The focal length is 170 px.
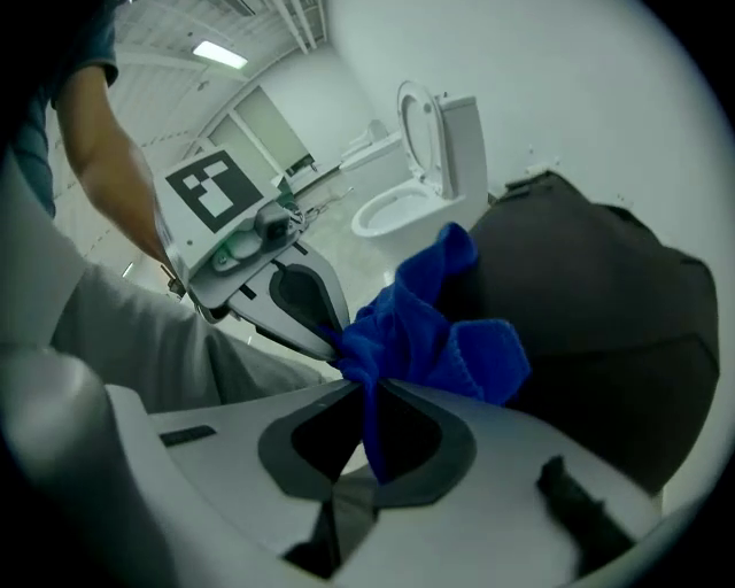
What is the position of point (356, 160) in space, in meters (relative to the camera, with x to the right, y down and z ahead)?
(-0.124, -1.172, 1.285)

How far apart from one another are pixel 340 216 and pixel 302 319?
6.734 feet

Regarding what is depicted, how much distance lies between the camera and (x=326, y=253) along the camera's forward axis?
1.579 meters

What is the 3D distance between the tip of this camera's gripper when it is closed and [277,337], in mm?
71

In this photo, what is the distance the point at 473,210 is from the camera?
24.45 inches

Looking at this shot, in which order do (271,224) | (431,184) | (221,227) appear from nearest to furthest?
1. (221,227)
2. (271,224)
3. (431,184)

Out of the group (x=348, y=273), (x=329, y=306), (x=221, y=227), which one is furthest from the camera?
(x=348, y=273)

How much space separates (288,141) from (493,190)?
4384mm

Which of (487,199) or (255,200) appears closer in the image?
(255,200)

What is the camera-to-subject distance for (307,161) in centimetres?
341.0

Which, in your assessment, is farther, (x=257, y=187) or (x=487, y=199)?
(x=487, y=199)

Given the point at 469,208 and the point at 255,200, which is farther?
the point at 469,208

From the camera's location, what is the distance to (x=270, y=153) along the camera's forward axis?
3.108 metres

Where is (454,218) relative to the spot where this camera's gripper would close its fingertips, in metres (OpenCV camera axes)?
(0.354, -0.370, 0.543)

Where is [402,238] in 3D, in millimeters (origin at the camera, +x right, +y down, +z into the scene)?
(134, -239, 708)

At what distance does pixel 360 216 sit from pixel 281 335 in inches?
32.72

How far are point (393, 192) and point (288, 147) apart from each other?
13.591ft

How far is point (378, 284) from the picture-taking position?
1.072 meters

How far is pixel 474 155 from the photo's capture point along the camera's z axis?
1.454ft

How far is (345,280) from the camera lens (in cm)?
123.7

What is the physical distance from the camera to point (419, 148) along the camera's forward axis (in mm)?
630

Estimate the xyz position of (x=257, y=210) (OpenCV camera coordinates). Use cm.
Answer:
(-8.5, -6.3, 11.0)

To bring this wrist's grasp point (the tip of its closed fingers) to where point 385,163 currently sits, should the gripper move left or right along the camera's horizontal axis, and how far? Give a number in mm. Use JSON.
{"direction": "right", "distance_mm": 132}

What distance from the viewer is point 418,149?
648 millimetres

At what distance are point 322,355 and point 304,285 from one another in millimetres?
73
